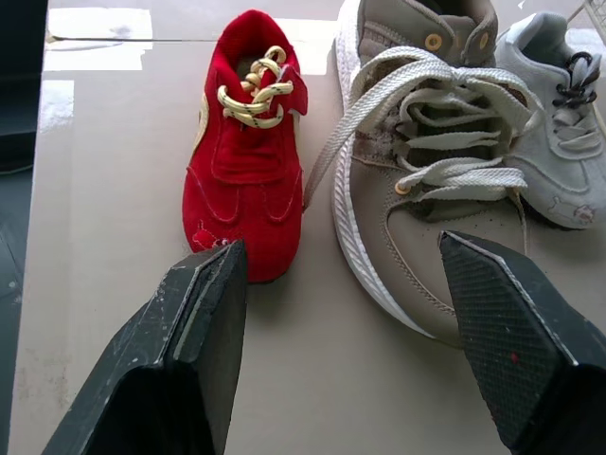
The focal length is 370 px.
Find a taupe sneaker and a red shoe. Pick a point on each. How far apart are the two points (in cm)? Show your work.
Taupe sneaker: at (426, 171), depth ≈ 19.7 cm
Red shoe: at (248, 152), depth ≈ 20.3 cm
Difference in the image plane ≈ 9.6 cm
Depth difference = 20.3 - 19.7 = 0.6 cm
Straight-line distance = √(difference in the image plane² + depth difference²) = √(9.6² + 0.6²) = 9.6 cm
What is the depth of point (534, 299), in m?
0.07
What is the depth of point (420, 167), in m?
0.21
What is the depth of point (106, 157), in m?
0.23
